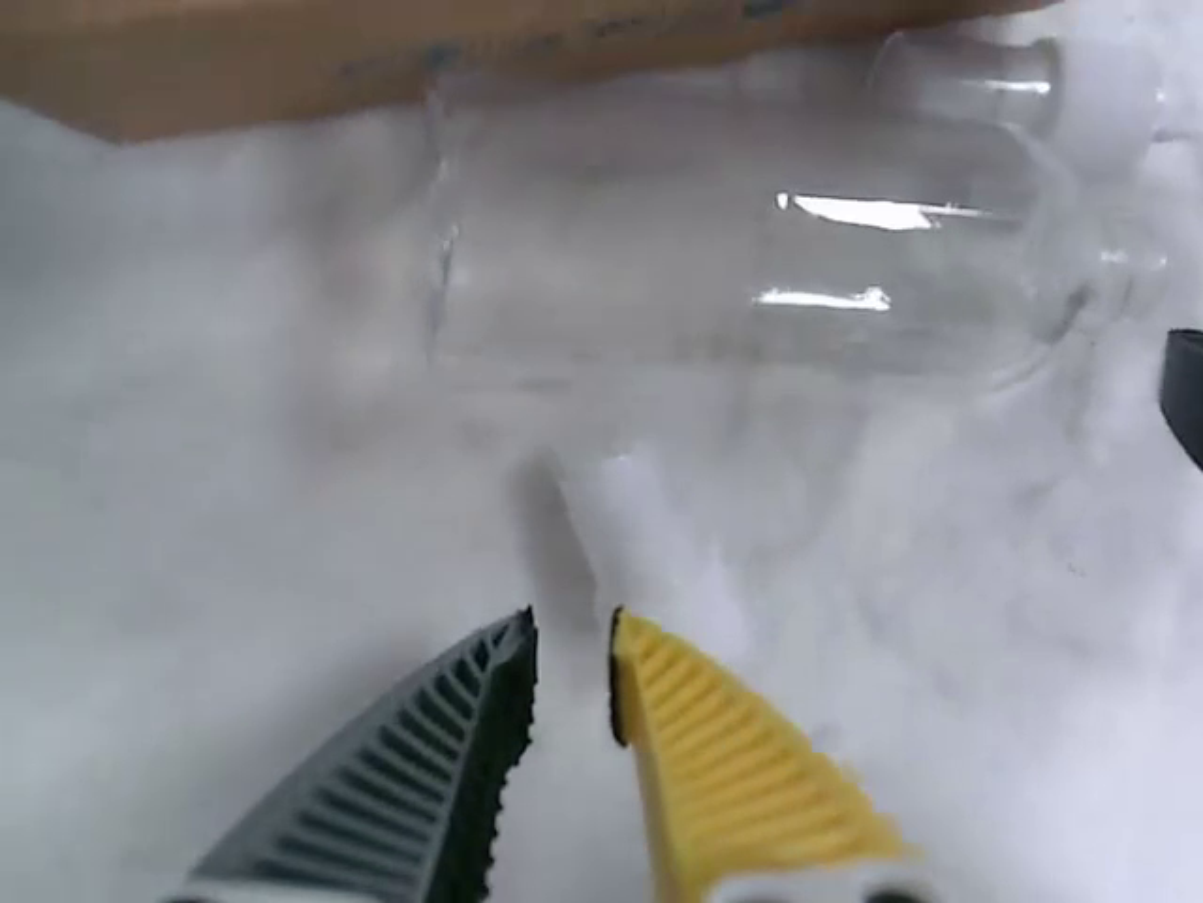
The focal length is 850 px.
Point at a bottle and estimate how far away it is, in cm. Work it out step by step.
Location: (641, 224)
Opposite edges: (450, 217), (1101, 240)
Apparent size = √((1101 - 450)² + (240 - 217)²) = 651 px
Actual size ≈ 12.4 cm
Depth = focal length · actual size / apparent size = 850 · 12.4 / 651 = 16.2 cm
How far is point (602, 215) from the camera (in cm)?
14.9
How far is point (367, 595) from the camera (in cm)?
15.9
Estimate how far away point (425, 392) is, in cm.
15.4
